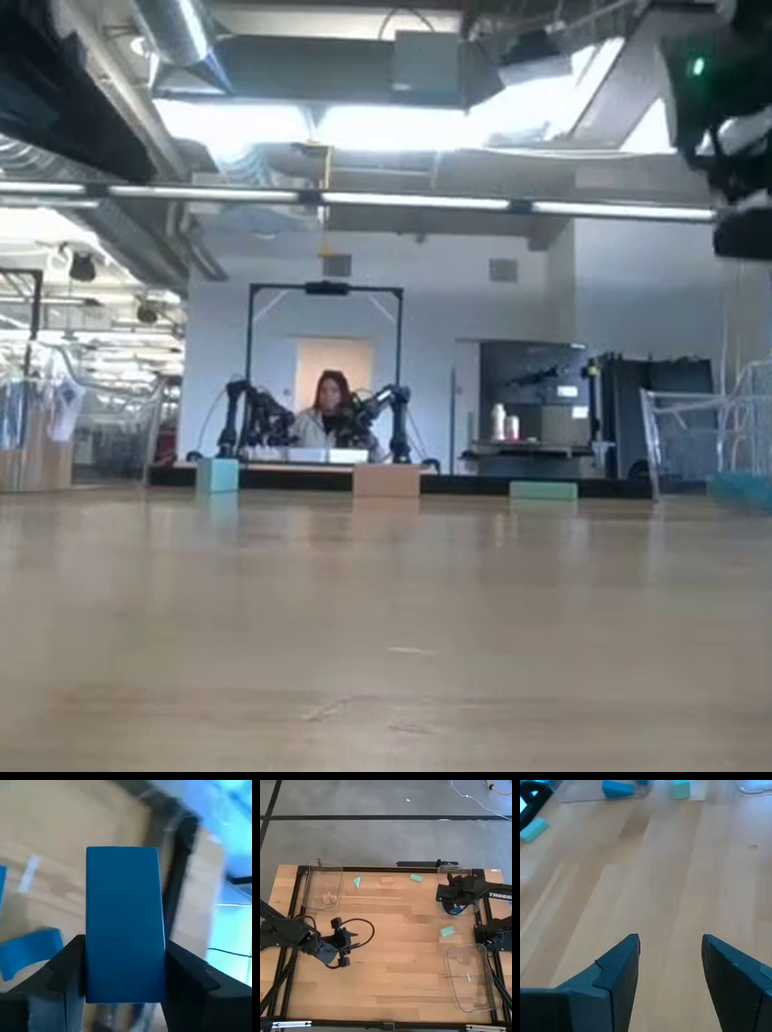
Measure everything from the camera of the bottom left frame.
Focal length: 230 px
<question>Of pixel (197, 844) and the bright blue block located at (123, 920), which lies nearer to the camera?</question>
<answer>Pretty sure it's the bright blue block located at (123, 920).</answer>
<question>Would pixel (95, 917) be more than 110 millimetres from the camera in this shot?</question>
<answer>No</answer>
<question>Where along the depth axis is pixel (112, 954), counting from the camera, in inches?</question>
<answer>The depth is 3.2 inches.</answer>
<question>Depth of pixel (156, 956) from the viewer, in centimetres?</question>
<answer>That's 8.3 centimetres.</answer>
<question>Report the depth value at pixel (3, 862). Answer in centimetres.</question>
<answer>The depth is 21.0 centimetres.</answer>
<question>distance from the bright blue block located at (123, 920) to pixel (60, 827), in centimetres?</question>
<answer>~19.9 centimetres</answer>
